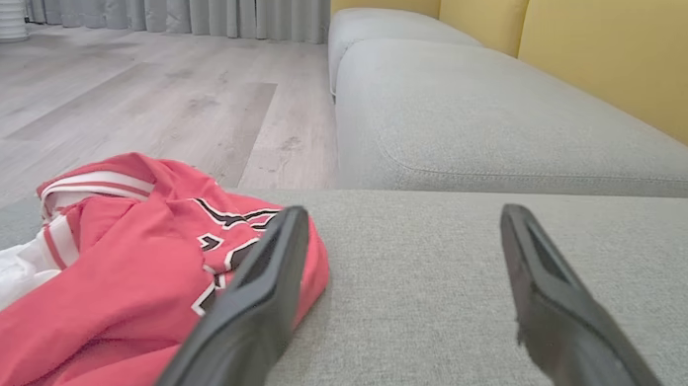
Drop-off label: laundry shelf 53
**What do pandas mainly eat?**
Bamboo

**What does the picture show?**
A gripper's two dark fingers are over a grey cushioned surface with a red garment on the left, beside a grey and yellow sofa and a wood-look floor.

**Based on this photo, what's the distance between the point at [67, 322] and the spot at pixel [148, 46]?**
About 10.3 ft.

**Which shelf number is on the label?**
Shelf 53

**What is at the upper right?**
A grey and yellow sofa.

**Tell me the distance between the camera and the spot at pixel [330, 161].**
About 4.9 ft.

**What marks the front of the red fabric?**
It has black lettering or shapes outlined in white.

